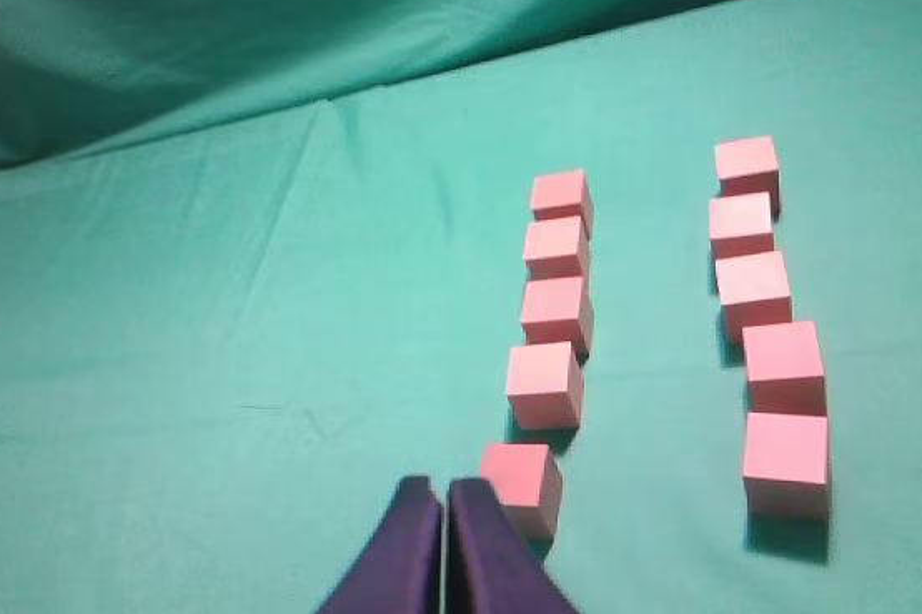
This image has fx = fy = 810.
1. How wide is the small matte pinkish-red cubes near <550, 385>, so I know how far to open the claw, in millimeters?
38 mm.
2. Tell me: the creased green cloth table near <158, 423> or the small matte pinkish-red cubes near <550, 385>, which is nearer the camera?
The small matte pinkish-red cubes.
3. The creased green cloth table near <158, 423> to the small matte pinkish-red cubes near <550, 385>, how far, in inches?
9.9 in.
